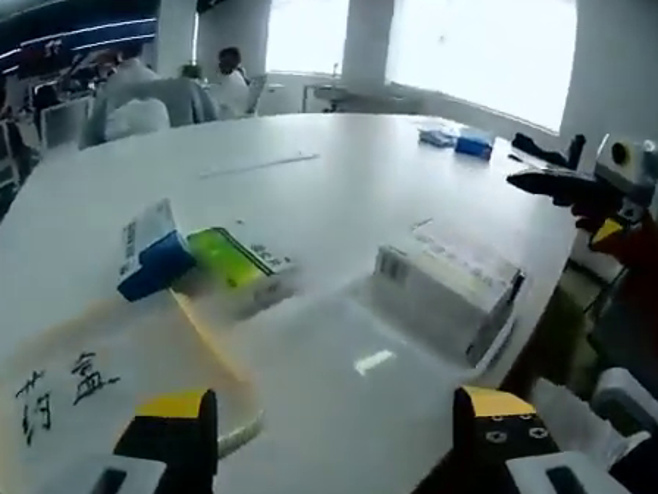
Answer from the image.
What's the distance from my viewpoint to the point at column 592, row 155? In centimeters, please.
roughly 141.3 centimeters
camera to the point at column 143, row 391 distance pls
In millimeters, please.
roughly 177 millimeters
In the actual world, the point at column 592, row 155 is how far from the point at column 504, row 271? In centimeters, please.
roughly 201.5 centimeters
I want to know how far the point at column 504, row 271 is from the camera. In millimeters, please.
roughly 277 millimeters
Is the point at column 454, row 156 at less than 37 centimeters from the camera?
no
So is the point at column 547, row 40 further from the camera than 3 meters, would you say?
no
